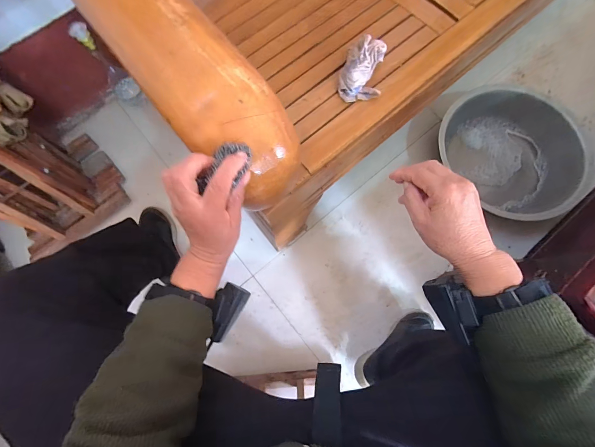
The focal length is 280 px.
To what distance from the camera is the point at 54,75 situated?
2.870ft

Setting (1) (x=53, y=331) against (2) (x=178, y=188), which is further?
(1) (x=53, y=331)

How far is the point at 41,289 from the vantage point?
0.359 m

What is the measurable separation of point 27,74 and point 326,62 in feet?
2.914

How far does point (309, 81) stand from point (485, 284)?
0.498 meters

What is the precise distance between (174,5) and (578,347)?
1.788ft

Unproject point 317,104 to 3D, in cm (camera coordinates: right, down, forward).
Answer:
(4.0, -24.2, 56.5)

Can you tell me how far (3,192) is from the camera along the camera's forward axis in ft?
2.405

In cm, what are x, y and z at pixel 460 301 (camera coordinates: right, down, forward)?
(17.0, 8.1, 28.8)

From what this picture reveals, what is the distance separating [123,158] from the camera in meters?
1.094

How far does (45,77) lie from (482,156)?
138.9 cm

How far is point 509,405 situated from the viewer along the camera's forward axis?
26.5 centimetres

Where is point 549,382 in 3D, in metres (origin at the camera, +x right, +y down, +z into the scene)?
(0.219, 0.138, 0.240)

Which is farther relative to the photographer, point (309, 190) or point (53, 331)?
point (309, 190)

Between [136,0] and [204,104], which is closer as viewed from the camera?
[204,104]

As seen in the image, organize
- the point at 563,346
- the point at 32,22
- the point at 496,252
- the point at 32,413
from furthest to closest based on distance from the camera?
the point at 32,22, the point at 32,413, the point at 496,252, the point at 563,346

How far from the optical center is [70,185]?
2.710 feet

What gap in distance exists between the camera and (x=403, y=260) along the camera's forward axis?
0.838 meters

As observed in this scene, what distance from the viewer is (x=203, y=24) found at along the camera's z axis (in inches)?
12.90

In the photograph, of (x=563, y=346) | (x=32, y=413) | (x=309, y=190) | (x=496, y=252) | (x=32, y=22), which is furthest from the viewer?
(x=32, y=22)

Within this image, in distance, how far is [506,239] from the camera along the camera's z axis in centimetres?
84.6

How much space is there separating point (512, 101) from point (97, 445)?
3.921 ft

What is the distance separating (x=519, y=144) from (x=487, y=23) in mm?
443
